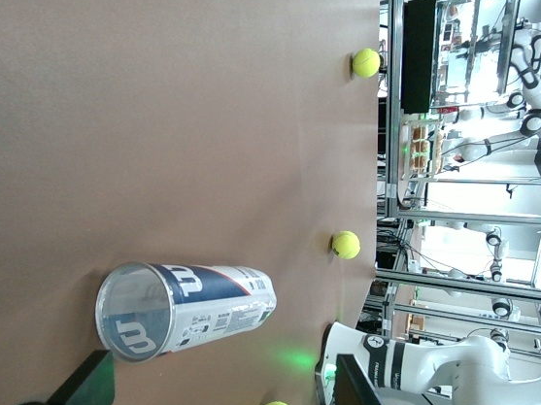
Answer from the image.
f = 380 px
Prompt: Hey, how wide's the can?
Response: 7.5 cm

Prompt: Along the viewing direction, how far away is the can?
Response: 29.9 cm

